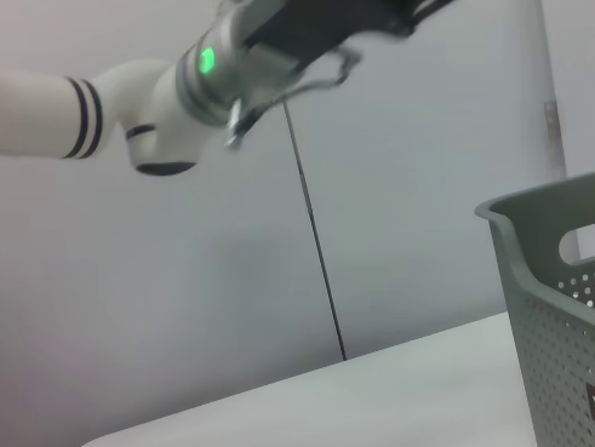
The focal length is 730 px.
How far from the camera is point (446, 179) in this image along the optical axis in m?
0.823

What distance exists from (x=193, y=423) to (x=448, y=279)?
0.329 metres

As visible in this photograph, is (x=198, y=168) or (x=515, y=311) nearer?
(x=515, y=311)

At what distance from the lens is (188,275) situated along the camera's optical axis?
804mm

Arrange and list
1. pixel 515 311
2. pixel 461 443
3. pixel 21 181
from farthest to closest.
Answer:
1. pixel 21 181
2. pixel 461 443
3. pixel 515 311

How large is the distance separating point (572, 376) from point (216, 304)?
0.477 m

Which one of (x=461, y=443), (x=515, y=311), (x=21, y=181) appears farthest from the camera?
(x=21, y=181)

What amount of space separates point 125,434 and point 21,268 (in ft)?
0.664

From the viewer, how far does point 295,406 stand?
73.3 centimetres

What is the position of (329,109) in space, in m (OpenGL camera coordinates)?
(0.034, 0.122, -0.790)

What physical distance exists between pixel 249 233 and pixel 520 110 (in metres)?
0.333

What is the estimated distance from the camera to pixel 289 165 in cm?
79.6

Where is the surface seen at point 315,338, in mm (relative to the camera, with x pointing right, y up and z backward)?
(21, -132, -838)

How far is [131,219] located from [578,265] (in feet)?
1.499

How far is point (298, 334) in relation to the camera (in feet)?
2.736

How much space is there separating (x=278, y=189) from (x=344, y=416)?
25.5cm

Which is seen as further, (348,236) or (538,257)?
(348,236)

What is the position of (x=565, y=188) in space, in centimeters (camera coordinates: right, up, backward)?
(19.5, 2.6, -52.8)

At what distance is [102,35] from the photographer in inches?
29.39

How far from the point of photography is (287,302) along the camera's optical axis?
82.5 centimetres

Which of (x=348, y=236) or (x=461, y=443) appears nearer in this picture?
(x=461, y=443)

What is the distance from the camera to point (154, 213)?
78.7cm

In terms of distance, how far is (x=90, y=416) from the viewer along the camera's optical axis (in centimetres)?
81.6
